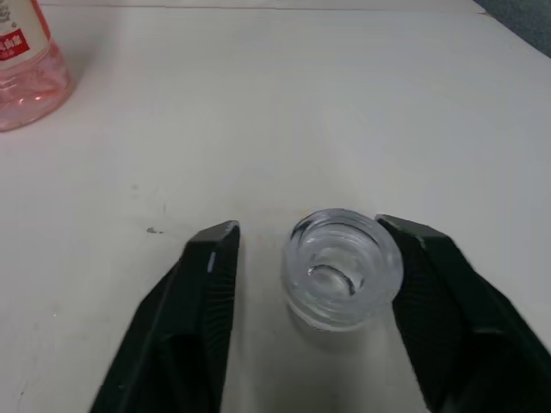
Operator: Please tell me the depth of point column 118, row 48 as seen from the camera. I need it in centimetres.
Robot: 18.6
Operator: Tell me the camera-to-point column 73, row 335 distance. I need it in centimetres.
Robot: 9.0
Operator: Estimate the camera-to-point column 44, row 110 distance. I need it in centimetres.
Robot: 14.3
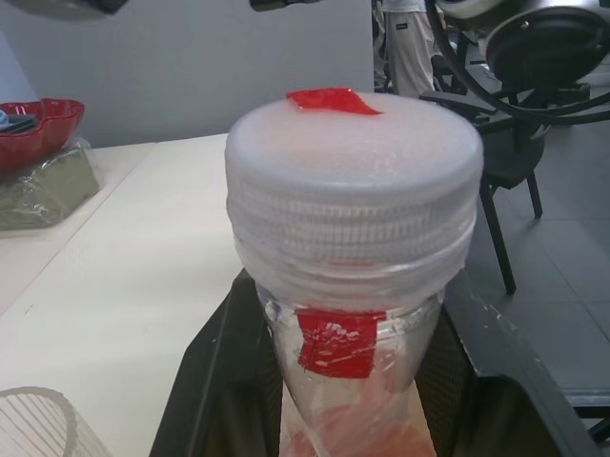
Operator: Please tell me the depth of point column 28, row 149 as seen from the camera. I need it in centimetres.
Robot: 41.9
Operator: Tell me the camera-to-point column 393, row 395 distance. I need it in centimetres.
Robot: 6.7
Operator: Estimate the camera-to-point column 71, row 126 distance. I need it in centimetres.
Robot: 46.3
